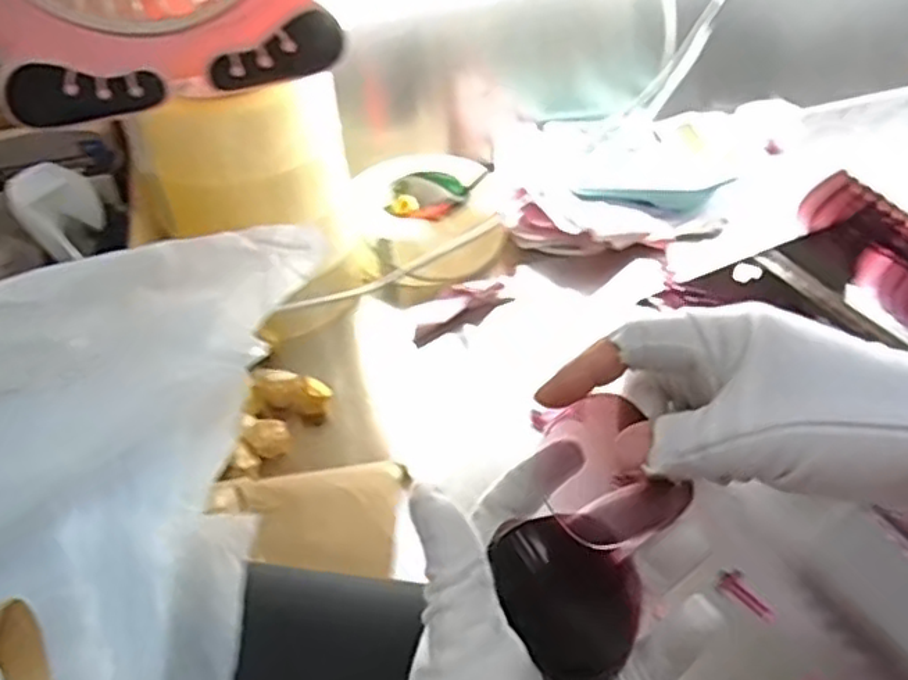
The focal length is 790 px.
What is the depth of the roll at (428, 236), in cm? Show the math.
Edge pixels: (359, 222), (503, 222)
True size ≈ 11.8 cm
Size in the image = 503 - 359 = 144 px
Distance = focal length × true size / size in the image = 790 × 11.8 / 144 = 64.7 cm
